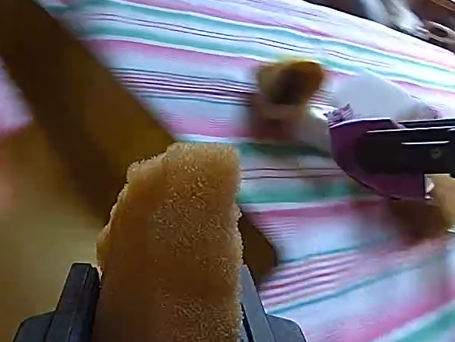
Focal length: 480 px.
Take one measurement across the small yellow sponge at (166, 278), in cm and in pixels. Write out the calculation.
Physical span ≈ 2.9 cm
Edges: (101, 277), (238, 280)
Span in the image = √((238 - 101)² + (280 - 277)²) = 137 px
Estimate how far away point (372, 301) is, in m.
0.290
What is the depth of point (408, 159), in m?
0.176
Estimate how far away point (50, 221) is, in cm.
25.4
